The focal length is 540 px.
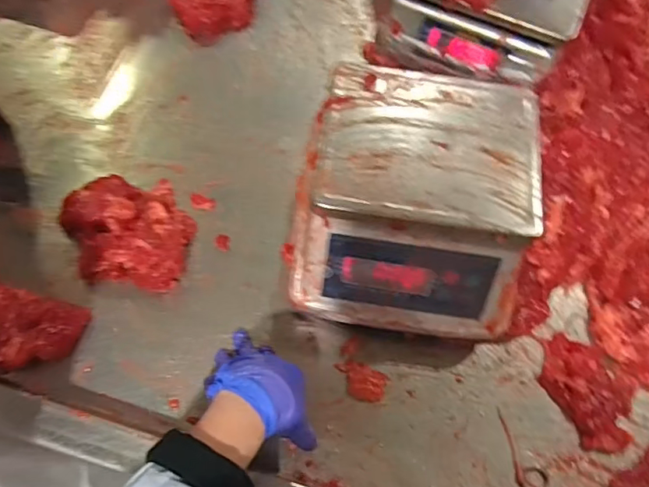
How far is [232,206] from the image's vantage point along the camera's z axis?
0.643 m

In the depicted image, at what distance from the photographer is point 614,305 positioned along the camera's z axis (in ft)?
1.979

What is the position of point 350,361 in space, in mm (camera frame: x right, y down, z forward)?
(27, 128, 569)

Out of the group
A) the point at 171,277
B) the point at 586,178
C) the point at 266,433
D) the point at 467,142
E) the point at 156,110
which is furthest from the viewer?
the point at 156,110

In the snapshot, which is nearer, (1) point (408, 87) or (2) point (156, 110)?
(1) point (408, 87)

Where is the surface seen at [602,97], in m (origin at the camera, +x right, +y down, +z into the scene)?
(0.333, -0.174, 0.665)

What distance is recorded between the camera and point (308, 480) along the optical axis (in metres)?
0.507

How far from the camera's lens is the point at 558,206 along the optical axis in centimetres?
61.9

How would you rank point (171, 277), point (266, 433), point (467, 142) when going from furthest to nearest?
point (171, 277) → point (467, 142) → point (266, 433)

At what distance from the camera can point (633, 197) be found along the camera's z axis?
2.057ft

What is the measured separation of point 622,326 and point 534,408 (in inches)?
5.39

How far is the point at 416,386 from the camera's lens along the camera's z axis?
0.567m

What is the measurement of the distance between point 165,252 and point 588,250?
1.570 ft

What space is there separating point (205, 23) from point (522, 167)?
468 millimetres

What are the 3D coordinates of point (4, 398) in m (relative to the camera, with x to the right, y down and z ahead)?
(-0.302, 0.147, 0.490)

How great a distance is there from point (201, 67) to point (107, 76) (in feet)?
0.411

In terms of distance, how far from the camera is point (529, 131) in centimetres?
52.8

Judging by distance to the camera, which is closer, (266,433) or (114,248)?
(266,433)

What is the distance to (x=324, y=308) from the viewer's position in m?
0.545

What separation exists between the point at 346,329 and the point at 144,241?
23.7 cm

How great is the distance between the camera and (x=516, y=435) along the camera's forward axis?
1.800ft

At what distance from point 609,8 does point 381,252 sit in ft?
1.645

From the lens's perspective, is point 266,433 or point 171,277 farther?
point 171,277
